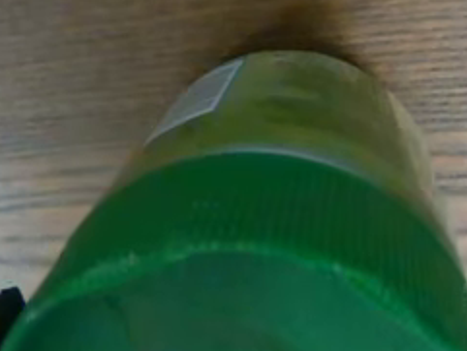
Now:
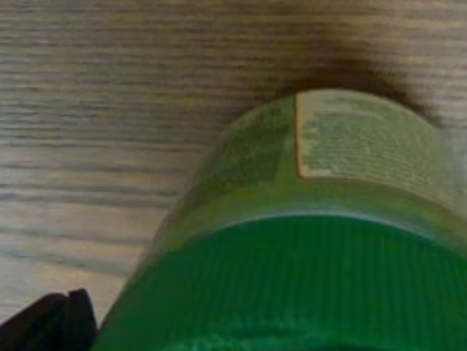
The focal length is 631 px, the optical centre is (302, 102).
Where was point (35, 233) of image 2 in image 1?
[16, 239]
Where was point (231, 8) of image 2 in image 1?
[153, 10]
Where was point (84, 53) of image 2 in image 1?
[29, 69]
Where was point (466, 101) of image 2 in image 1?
[383, 66]
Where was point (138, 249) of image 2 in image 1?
hidden
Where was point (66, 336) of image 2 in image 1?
on the gripper
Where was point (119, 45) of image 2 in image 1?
[59, 58]
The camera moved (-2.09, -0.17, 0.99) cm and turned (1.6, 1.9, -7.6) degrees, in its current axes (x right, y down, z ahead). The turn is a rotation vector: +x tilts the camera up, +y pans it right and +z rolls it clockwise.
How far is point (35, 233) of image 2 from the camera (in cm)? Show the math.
In image 1: (16, 239)
Lens distortion: small
With the camera's turn undone = (16, 239) rotated by (-1.6, -1.9, 7.6) degrees = (-29, 218)
Disparity in x = -29 - 35 = -64 px
Pixels from centre = -29 - 302 = -331 px
Depth = (focal length * move right - pixels from centre * move ahead) / disparity = (631 * (-2.09) - (-331) * 0.99) / (-64) = (-1318.79 - (-327.69)) / (-64) = -991.1 / (-64) = 15.5 cm
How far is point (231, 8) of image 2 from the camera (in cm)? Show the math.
In image 1: (153, 10)
Lens distortion: small
With the camera's turn undone = (153, 10) rotated by (-1.6, -1.9, 7.6) degrees = (144, 7)
Disparity in x = 144 - 231 = -87 px
Pixels from centre = 144 - 302 = -158 px
Depth = (focal length * move right - pixels from centre * move ahead) / disparity = (631 * (-2.09) - (-158) * 0.99) / (-87) = (-1318.79 - (-156.42)) / (-87) = -1162.37 / (-87) = 13.4 cm
